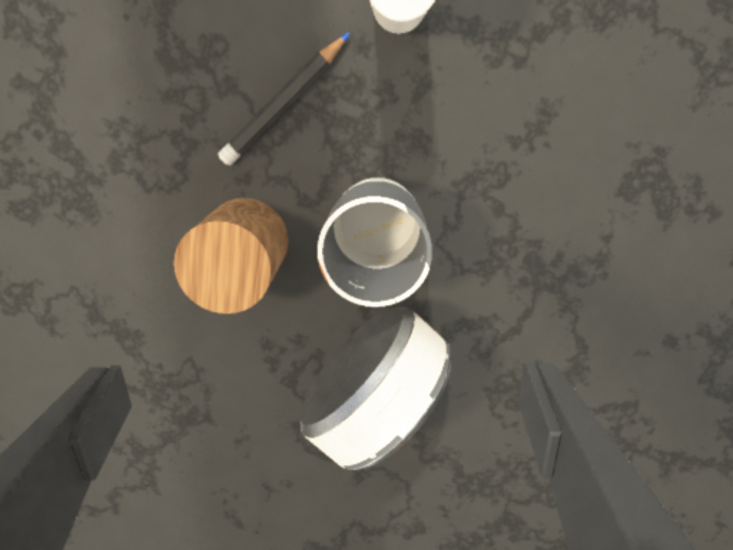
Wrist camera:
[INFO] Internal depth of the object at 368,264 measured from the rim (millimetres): 63
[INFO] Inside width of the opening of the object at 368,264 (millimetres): 47
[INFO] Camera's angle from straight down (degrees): 19
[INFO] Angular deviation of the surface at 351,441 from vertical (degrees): 73
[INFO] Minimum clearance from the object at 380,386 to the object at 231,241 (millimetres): 58
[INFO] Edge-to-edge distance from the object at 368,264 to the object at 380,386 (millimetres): 16
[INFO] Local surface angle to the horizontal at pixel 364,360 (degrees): 90
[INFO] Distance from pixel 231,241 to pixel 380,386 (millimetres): 97
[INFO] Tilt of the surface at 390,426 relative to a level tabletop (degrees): 10
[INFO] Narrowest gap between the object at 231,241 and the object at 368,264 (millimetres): 26
